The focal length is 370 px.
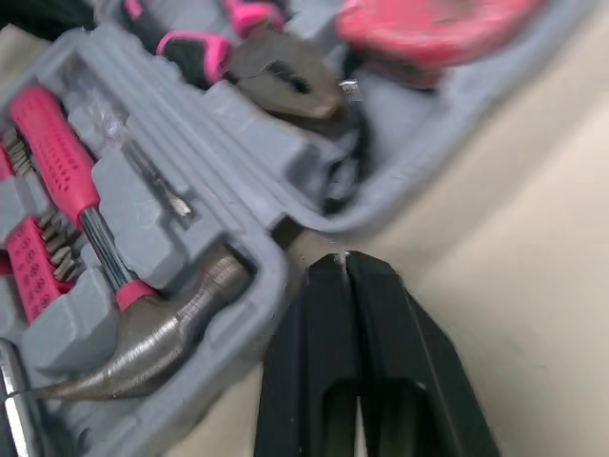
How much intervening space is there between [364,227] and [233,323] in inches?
1.65

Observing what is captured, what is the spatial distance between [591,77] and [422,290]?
0.07 metres

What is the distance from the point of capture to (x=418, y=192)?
0.10 m

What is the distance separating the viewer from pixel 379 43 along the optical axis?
0.358 ft

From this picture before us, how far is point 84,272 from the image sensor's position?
0.412 ft

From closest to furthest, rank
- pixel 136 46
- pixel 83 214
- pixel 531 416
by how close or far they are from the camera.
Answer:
pixel 531 416 < pixel 83 214 < pixel 136 46

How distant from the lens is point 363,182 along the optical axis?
9.9 cm

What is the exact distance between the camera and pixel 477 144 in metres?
0.10

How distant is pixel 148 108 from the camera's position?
14.2cm

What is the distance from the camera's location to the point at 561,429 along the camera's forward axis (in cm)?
7.5

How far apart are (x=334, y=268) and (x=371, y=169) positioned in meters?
0.03

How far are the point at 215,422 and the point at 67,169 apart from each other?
114mm

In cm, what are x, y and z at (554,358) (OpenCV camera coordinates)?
(5.4, 2.8, 8.0)

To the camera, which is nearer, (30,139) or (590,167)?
(590,167)

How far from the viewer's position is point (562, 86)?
99mm

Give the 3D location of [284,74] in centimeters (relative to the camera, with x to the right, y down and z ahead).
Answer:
(-0.7, -5.0, 12.2)

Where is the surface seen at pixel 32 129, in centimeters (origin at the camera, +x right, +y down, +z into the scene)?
(-12.8, -4.7, 17.4)

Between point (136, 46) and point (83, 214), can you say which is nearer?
point (83, 214)

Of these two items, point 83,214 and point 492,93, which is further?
point 83,214

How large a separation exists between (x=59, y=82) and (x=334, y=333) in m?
0.20

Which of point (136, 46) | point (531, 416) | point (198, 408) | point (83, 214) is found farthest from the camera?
point (136, 46)

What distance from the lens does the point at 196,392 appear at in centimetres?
9.4

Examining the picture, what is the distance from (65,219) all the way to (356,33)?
12.9cm
